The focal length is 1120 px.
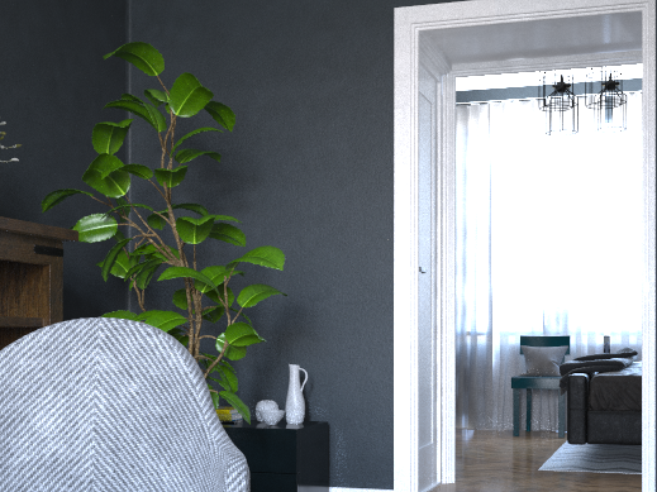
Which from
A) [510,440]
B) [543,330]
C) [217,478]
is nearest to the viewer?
[217,478]

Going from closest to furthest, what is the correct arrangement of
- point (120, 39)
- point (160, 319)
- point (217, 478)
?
point (217, 478) → point (160, 319) → point (120, 39)

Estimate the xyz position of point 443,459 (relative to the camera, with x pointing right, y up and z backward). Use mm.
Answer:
(613, -1138, -5931)

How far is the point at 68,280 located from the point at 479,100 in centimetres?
574

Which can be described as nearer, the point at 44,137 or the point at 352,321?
the point at 44,137

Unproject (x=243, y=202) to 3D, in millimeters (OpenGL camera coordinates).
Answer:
(-408, 204, -5403)

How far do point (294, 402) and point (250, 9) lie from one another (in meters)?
1.91

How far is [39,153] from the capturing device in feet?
15.8

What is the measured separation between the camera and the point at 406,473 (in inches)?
198

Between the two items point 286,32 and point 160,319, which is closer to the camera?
point 160,319

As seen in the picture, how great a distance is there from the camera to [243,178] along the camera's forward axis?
541cm

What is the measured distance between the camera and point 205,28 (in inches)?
218

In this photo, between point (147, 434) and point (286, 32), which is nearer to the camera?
point (147, 434)

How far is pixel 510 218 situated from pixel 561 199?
44cm

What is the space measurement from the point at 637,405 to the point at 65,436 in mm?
5067

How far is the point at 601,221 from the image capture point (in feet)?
30.8

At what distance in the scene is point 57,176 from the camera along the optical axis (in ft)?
16.2

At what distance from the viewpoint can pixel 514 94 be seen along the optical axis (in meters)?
9.90

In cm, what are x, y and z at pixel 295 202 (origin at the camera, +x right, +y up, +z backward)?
(-16, 20, -533)

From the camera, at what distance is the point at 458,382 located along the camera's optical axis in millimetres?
9599

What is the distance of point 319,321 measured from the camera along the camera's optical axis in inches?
207

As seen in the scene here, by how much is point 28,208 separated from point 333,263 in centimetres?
142

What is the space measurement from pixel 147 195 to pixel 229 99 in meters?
0.62
